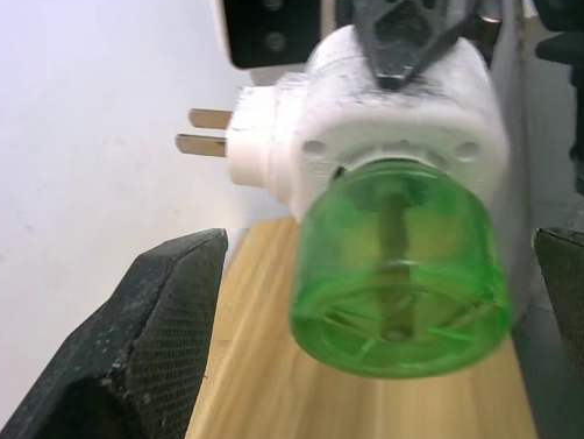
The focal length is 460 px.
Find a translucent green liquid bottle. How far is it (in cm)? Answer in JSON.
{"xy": [399, 297], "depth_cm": 8.7}
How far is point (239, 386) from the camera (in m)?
0.37
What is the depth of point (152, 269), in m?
0.07
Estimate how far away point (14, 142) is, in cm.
34.5
